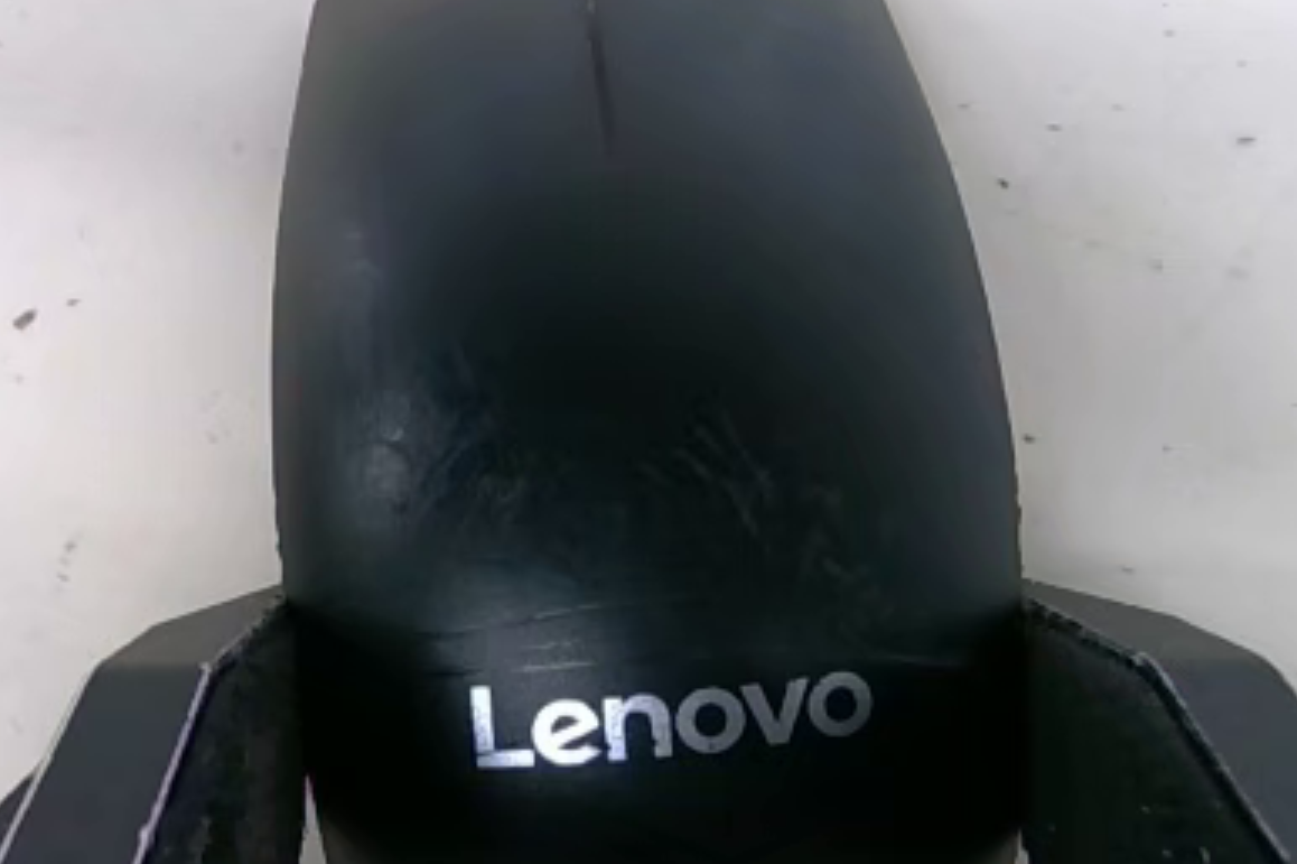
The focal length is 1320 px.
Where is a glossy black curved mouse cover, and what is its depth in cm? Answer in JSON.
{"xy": [646, 492], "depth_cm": 8.5}
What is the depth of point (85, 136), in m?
0.138
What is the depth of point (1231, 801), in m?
0.063
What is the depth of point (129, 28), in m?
0.144
